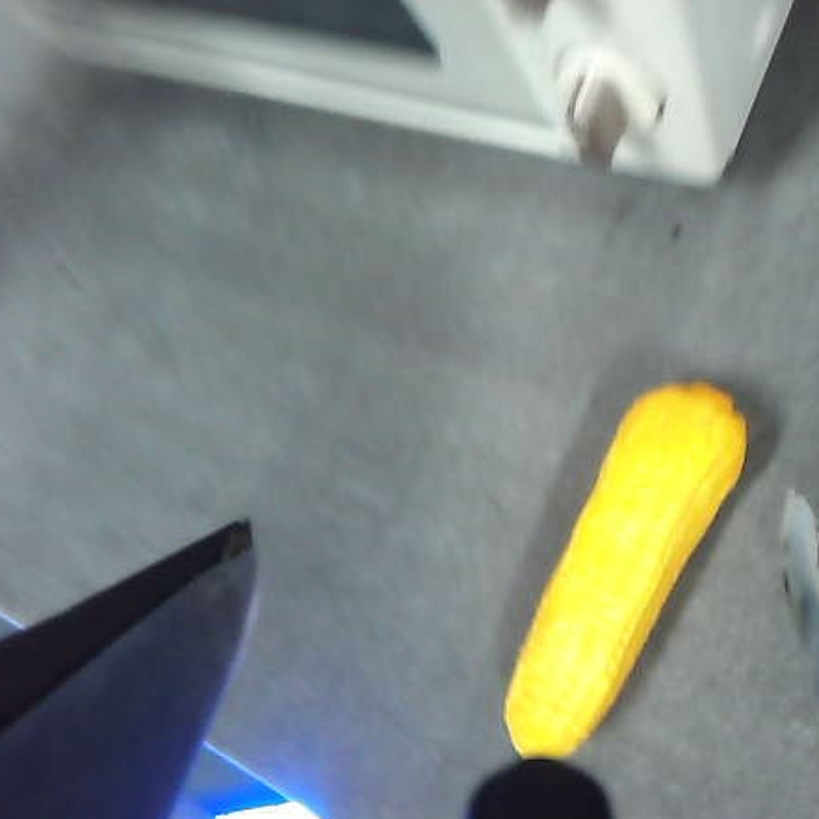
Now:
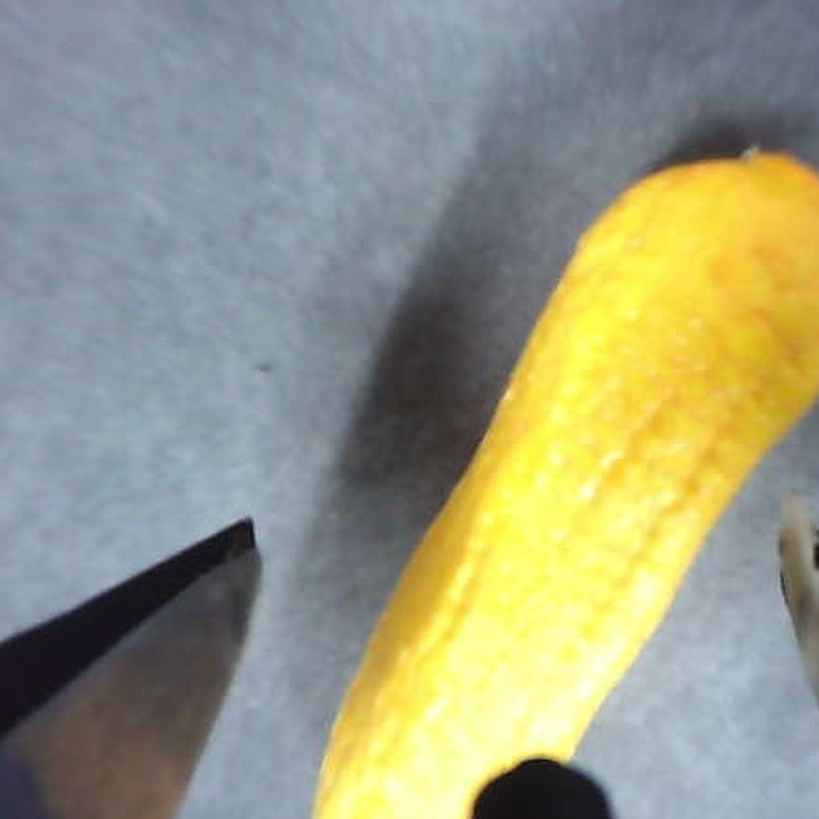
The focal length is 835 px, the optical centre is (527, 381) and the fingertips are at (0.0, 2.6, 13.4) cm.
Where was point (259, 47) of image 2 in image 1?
[500, 375]
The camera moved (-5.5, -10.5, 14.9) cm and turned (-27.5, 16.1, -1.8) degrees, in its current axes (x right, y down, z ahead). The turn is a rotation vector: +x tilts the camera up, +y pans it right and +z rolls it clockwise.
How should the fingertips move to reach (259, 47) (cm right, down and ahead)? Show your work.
In image 1: (500, 375)
Lens distortion: small
Corrected for the turn = (500, 375) rotated by (27.5, -16.1, 1.8) degrees = (238, -83)
Parallax in y = -83 − 47 = -130 px
Pixels from centre = -83 − 381 = -464 px
Depth = (focal length × move down − pixels from centre × move ahead) / parallax = (835 × (-10.5) − (-464) × 14.9) / (-130) = (-8767.5 − (-6913.6)) / (-130) = -1853.9 / (-130) = 14.3 cm
Right of the camera = (x − centre x) × depth / focal length = (259 − 527) × 14.3 / 835 = -4.6 cm
Down from the camera = (y − centre y) × depth / focal length = (47 − 381) × 14.3 / 835 = -5.7 cm
From the fingertips = (right, down, depth) − fingertips = (-4.6, -5.7, 14.3) − (0.0, 2.6, 13.4) = (-4.6, -8.3, 0.9) cm
If I closed now, would that point be between the fingertips? no
